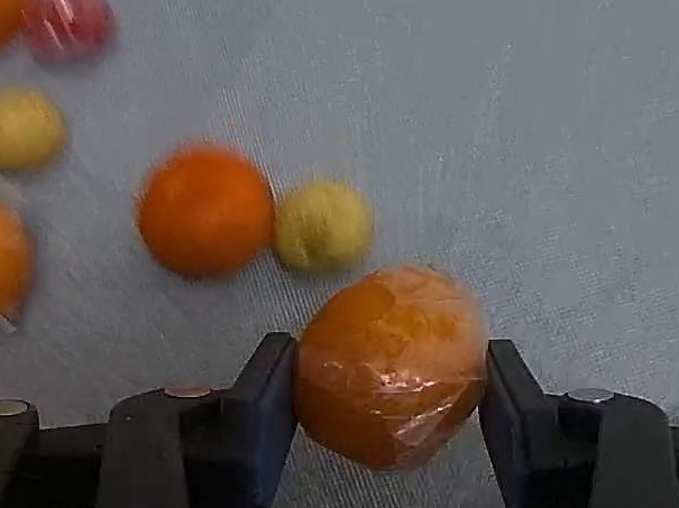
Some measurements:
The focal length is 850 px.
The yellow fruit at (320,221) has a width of 2.6 centimeters.
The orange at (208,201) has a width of 3.6 centimeters.
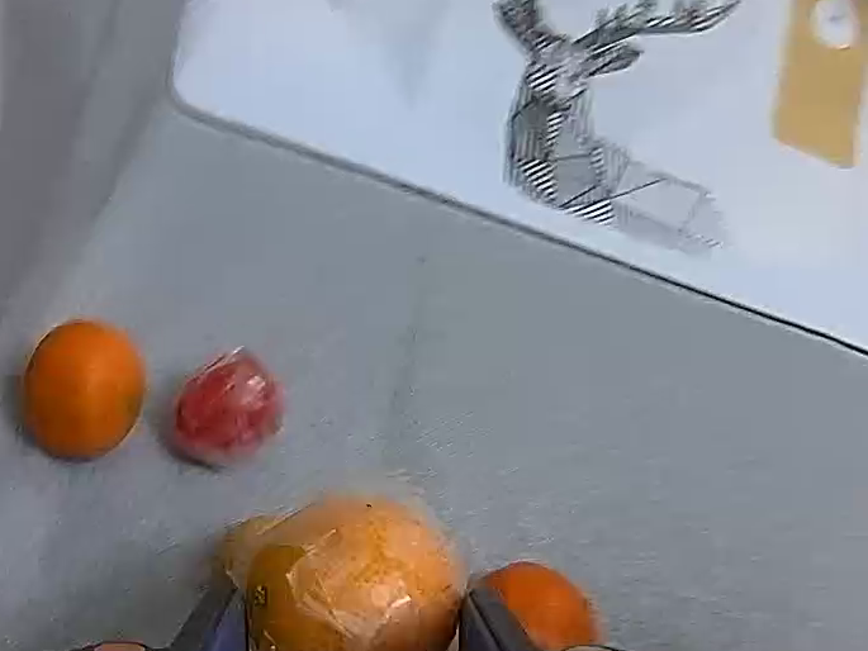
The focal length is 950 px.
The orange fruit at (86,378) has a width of 3.4 centimeters.
